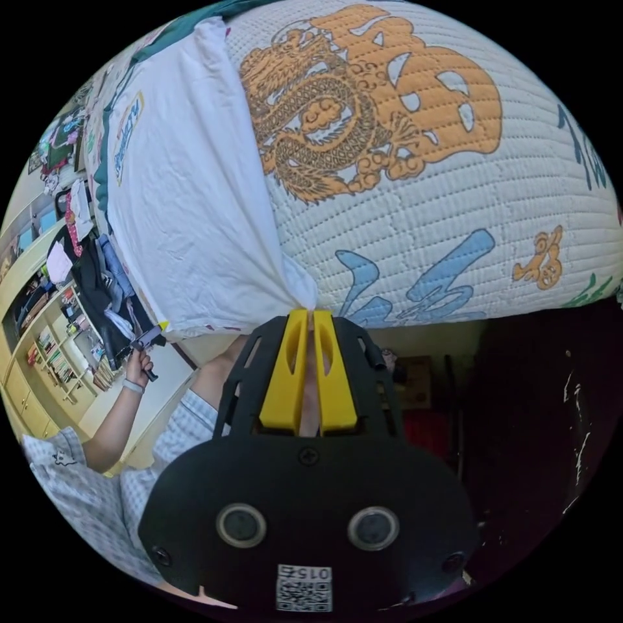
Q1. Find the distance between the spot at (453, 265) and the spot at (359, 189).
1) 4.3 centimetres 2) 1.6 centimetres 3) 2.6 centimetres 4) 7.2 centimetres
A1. 4) 7.2 centimetres

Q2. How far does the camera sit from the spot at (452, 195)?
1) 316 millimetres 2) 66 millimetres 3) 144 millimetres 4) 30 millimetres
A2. 2) 66 millimetres

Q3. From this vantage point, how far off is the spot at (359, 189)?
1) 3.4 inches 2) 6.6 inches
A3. 1) 3.4 inches

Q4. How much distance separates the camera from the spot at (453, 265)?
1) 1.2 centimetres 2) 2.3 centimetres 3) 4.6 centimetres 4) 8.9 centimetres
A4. 4) 8.9 centimetres

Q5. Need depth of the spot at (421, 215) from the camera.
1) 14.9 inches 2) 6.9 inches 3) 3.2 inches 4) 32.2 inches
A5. 3) 3.2 inches

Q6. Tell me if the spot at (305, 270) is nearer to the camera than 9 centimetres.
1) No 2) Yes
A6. 1) No

